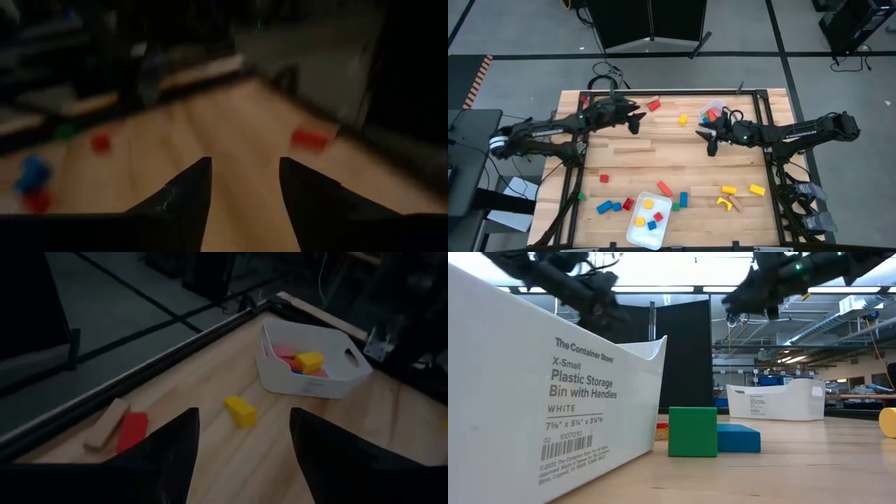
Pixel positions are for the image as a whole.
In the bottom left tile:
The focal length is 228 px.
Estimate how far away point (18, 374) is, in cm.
133.2
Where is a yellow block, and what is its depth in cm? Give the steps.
Position in the image: (239, 411)
Endpoints: (234, 396), (250, 426)
Span in the image = sqrt((250 - 234)^2 + (426 - 396)^2) = 34 px
True span: about 5.8 cm
Depth = focal length * true span / span in the image = 228 * 5.8 / 34 = 38.9 cm
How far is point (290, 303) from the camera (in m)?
0.697
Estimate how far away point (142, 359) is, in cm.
164.6
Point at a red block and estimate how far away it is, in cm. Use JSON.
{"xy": [130, 431], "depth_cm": 30.1}
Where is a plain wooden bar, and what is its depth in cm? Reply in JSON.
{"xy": [106, 424], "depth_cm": 30.2}
